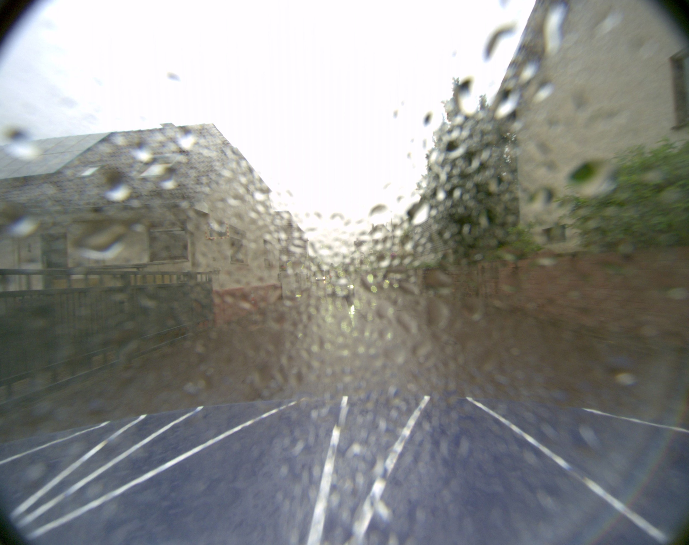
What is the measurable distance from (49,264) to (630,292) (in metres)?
14.3

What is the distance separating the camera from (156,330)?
499 centimetres

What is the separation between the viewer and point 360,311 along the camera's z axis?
10232 mm

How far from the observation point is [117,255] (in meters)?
7.32

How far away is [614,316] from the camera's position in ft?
13.5

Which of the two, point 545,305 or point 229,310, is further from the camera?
point 229,310

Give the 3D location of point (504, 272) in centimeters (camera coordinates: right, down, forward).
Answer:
(451, -9, 690)

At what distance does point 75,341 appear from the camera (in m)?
3.53

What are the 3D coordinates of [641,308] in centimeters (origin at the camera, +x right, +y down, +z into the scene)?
(456, 50, 373)

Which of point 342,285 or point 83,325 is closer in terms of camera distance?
point 83,325

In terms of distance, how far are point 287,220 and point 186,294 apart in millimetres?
25321

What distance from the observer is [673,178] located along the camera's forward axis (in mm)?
3210

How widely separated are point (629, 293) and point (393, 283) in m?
21.8

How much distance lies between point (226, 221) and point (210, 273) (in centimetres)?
207

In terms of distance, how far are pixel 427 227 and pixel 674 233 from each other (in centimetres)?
1370

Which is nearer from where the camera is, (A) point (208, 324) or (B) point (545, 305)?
(B) point (545, 305)

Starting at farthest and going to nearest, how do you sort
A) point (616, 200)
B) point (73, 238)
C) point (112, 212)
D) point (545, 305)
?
point (73, 238) → point (112, 212) → point (545, 305) → point (616, 200)

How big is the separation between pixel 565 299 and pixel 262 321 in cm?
839

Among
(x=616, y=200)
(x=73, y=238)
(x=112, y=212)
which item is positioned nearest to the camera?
(x=616, y=200)

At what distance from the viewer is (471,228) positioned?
27.9 ft

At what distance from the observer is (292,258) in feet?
85.4

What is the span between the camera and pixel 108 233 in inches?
288

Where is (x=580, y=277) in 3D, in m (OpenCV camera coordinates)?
(4.51, 0.05, 4.64)
